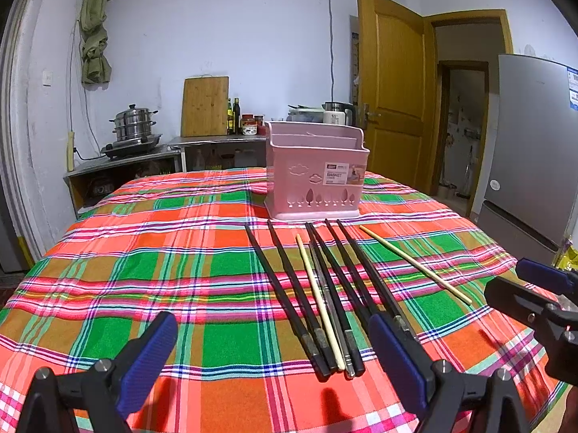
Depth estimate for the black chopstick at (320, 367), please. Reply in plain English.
Its depth is about 5.9 in.
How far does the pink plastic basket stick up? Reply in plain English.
Its top is 4.8 in up.
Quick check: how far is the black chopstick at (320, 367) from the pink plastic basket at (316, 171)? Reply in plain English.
It comes to 10.2 in.
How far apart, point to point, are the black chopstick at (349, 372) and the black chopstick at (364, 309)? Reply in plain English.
Approximately 2.6 in.
